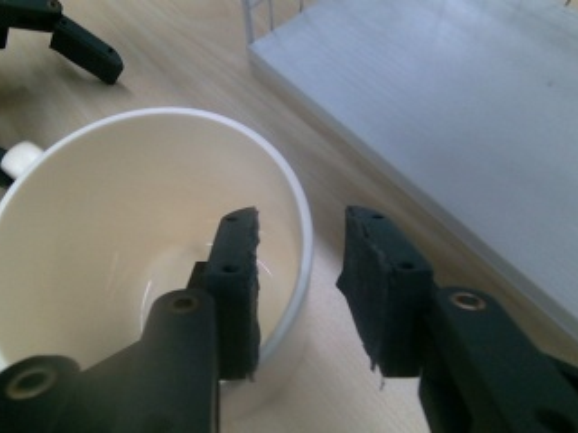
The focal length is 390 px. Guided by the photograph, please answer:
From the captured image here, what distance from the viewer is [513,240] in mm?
171

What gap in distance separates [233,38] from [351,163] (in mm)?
125

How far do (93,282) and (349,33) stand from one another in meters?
0.195

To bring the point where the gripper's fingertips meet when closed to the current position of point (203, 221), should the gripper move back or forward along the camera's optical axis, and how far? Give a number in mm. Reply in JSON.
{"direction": "forward", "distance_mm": 63}

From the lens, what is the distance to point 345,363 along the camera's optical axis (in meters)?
0.167

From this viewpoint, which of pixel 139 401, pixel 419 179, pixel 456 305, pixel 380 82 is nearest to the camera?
pixel 139 401

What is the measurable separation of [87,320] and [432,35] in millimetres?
231

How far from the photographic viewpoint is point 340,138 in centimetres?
22.1

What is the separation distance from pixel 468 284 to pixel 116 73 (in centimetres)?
22.8

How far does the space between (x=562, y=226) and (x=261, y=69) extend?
18.2 centimetres

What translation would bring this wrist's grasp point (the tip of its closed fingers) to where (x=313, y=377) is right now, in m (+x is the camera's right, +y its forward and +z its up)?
(0.008, 0.052, -0.061)

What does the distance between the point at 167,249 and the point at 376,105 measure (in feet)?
0.424

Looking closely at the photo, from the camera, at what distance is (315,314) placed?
0.177m

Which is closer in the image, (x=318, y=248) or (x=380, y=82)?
(x=318, y=248)

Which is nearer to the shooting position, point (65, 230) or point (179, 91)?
point (65, 230)

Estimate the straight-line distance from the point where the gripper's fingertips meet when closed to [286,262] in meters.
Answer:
0.066

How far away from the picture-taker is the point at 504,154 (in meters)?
0.191

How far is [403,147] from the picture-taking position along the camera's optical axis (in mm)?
195

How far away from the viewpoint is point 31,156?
182 millimetres

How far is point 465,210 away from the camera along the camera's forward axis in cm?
17.9

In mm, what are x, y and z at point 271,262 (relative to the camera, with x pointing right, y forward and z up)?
(-8, 183, -21)

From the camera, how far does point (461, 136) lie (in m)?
0.197

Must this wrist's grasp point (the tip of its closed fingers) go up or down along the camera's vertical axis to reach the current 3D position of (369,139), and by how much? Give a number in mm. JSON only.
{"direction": "up", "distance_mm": 45}

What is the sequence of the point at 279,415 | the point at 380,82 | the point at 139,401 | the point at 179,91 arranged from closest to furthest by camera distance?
the point at 139,401, the point at 279,415, the point at 380,82, the point at 179,91

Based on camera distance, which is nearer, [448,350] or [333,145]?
[448,350]

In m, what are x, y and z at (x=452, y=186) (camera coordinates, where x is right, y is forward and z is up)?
(0.075, 0.184, 0.014)

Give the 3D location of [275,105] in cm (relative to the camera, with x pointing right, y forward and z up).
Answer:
(-0.8, 23.4, 6.6)
